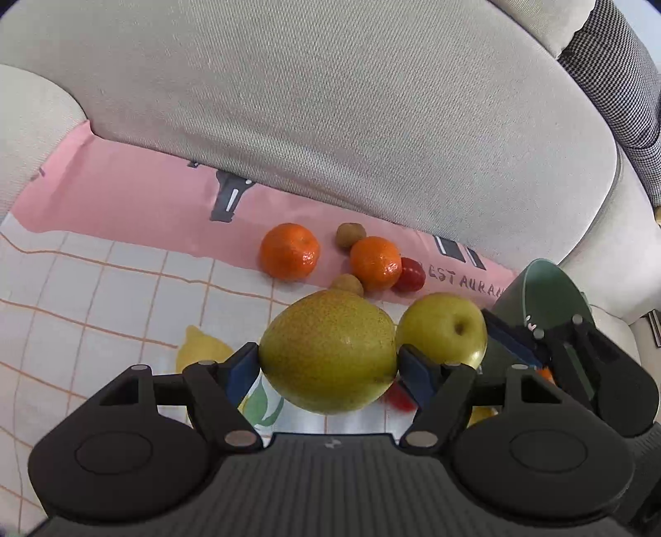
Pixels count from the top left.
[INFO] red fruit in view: yes
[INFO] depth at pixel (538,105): 264 mm
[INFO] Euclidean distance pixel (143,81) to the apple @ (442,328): 335 mm
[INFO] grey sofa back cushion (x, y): (372,103)
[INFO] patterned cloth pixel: (83,289)
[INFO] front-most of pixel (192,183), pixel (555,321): pixel (192,183)
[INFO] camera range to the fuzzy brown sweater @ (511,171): not in frame
